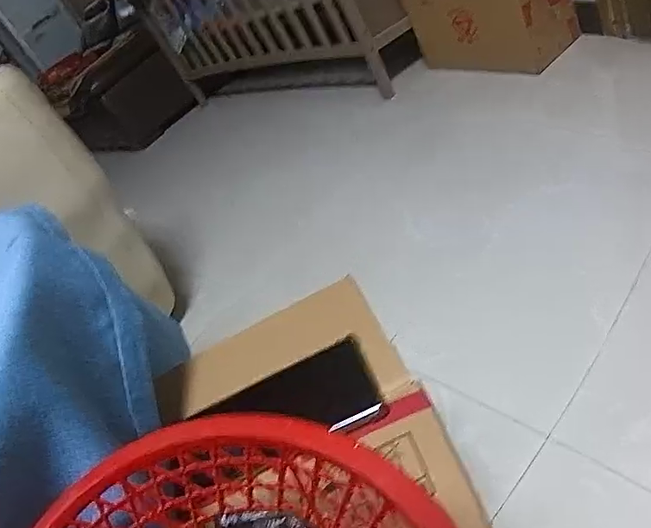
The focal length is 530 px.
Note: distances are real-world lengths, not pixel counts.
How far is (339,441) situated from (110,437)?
0.172 m

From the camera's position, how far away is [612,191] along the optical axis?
1.072 m

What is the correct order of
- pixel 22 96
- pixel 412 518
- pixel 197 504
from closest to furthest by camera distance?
pixel 412 518, pixel 197 504, pixel 22 96

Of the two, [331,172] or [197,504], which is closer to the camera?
[197,504]

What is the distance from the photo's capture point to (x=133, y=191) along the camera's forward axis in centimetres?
221.9

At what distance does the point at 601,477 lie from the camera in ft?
2.094

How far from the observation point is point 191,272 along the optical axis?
59.04 inches

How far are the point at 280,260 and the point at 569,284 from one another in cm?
70.4

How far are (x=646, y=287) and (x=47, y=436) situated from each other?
95.8 centimetres

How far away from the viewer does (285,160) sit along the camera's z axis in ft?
5.796

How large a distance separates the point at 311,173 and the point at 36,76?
11.825 feet

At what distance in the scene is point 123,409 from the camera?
32.3 centimetres

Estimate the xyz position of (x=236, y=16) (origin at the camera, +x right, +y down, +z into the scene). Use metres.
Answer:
(-0.329, -1.024, 1.970)

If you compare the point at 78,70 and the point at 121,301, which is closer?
the point at 121,301

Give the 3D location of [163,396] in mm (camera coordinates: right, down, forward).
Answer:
(-139, 110, 430)

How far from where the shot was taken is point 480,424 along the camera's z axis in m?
0.788

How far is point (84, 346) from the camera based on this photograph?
1.050 feet

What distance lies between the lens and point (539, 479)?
67.6 centimetres

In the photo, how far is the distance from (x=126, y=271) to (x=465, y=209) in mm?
764

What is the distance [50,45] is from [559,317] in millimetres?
4529

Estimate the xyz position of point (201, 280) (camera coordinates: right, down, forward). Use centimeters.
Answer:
(-33.7, 4.0, 143.8)

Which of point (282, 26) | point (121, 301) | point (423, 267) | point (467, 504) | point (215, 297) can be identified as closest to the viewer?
point (467, 504)

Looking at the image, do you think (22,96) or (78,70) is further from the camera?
(78,70)
